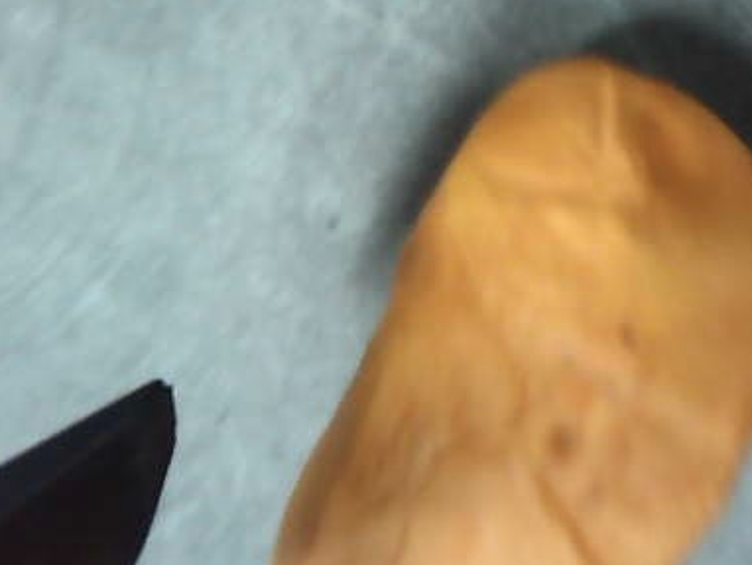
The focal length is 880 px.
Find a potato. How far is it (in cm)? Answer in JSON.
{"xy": [534, 443], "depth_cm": 10.2}
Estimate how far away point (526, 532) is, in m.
0.102
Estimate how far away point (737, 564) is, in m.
0.149
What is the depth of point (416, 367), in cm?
10.8
